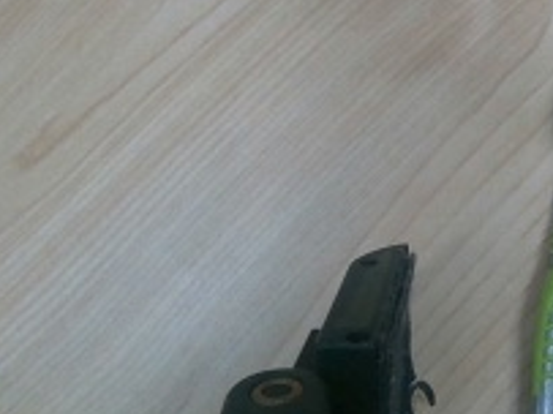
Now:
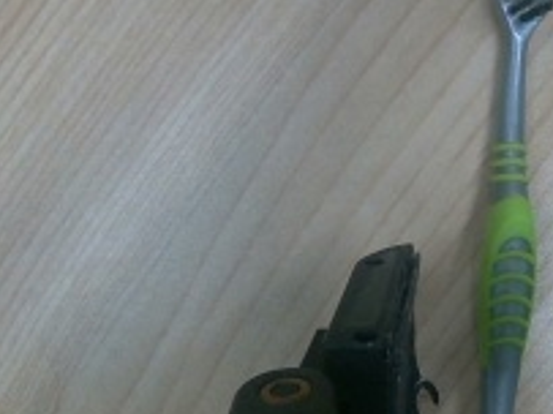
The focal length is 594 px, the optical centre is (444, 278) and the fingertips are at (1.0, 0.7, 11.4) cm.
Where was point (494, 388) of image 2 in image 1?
out of view
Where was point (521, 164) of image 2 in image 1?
out of view
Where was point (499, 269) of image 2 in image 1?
[552, 319]
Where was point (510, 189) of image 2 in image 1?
out of view
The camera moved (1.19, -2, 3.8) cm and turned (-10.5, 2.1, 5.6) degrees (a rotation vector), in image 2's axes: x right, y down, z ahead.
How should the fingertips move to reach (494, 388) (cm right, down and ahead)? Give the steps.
Match in image 1: out of view, so can't triangulate
Depth by eye: about 13.5 cm
Right of the camera = (x - centre x) * depth / focal length = (494 - 444) * 13.5 / 594 = 1.1 cm
Down from the camera = (y - centre y) * depth / focal length = (388 - 278) * 13.5 / 594 = 2.5 cm
From the fingertips = (right, down, depth) - fingertips = (1.1, 2.5, 13.5) - (1.0, 0.7, 11.4) = (0.1, 1.8, 2.1) cm
Would the fingertips close on that exact spot? no
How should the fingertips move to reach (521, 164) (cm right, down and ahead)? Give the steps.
Match in image 1: out of view, so can't triangulate
Depth by eye: about 13.2 cm
Right of the camera = (x - centre x) * depth / focal length = (521 - 444) * 13.2 / 594 = 1.7 cm
Down from the camera = (y - centre y) * depth / focal length = (164 - 278) * 13.2 / 594 = -2.5 cm
From the fingertips = (right, down, depth) - fingertips = (1.7, -2.5, 13.2) - (1.0, 0.7, 11.4) = (0.7, -3.2, 1.8) cm
Would the fingertips close on that exact spot? no
